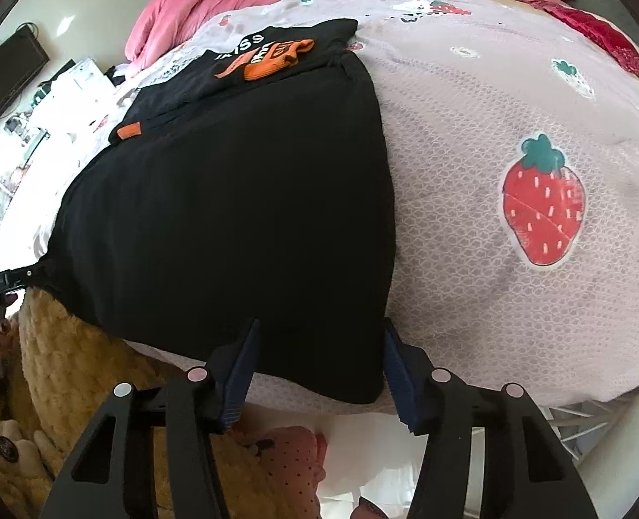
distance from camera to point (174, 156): 19.2 centimetres
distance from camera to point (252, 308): 12.3 centimetres
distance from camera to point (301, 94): 17.6 centimetres
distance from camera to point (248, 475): 21.7 centimetres
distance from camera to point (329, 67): 19.9 centimetres
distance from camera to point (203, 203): 15.2 centimetres
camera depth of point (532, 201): 9.6 centimetres
